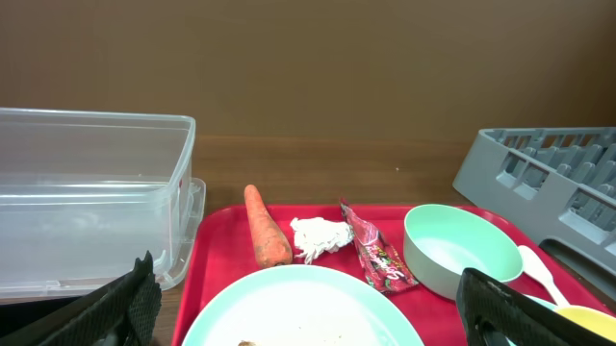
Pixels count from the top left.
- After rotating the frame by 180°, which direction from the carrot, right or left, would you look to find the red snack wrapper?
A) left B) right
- A)
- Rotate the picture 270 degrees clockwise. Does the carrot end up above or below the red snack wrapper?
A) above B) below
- B)
